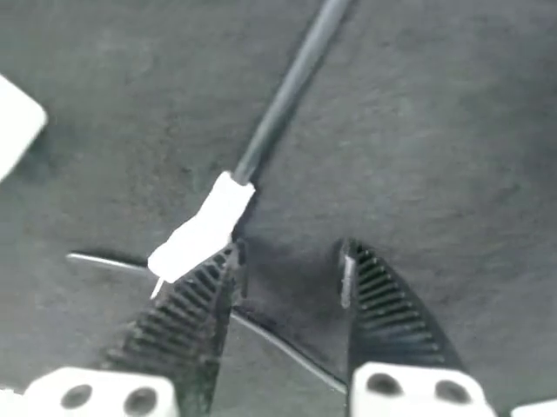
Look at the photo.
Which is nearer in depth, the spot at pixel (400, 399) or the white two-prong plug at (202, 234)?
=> The spot at pixel (400, 399) is nearer.
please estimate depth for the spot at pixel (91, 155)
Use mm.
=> The depth is 116 millimetres.
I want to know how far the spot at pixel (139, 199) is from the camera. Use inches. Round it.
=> Roughly 5 inches.
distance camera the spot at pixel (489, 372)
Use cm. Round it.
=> Depth: 15 centimetres.
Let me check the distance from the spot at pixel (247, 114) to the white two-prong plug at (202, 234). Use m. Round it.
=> The distance is about 0.04 metres.
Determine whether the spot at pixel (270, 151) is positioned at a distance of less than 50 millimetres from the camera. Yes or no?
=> no
